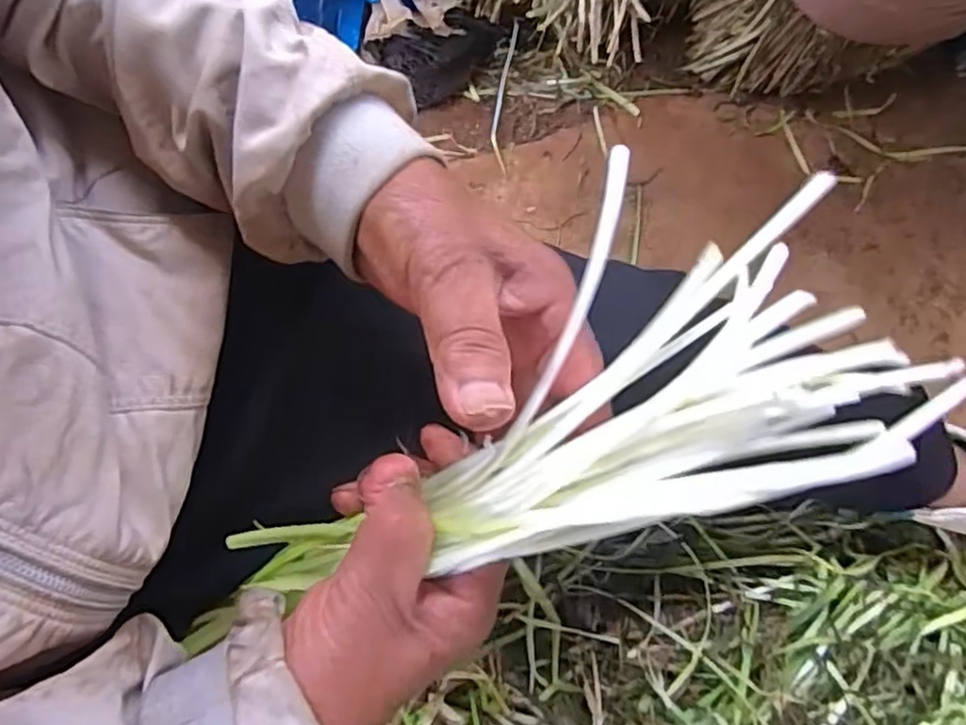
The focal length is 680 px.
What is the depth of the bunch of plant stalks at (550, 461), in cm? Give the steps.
Opposite edges: (227, 544), (965, 378)
True span ~ 32.5 cm
Span in pixels = sqrt((965 - 227)**2 + (544 - 378)**2) = 756 px
Distance = focal length * true span / span in pixels = 680 * 32.5 / 756 = 29.2 cm
